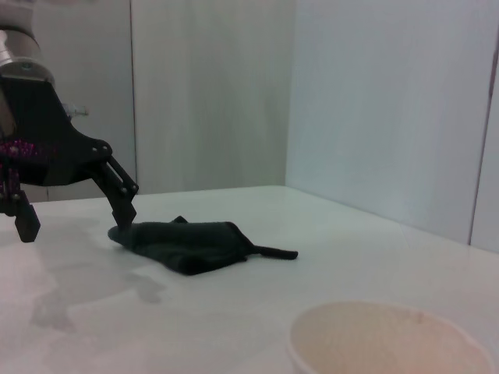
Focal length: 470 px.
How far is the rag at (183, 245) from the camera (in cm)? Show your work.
Physical span ≈ 19.3 cm
Opposite edges: (109, 237), (294, 258)
Apparent span = √((294 − 109)² + (258 − 237)²) = 186 px
Distance from the camera = focal length × physical span ÷ apparent span = 470 × 19.3 ÷ 186 = 48.8 cm
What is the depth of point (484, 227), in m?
0.55
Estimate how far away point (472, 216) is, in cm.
56.1
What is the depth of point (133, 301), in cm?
39.0
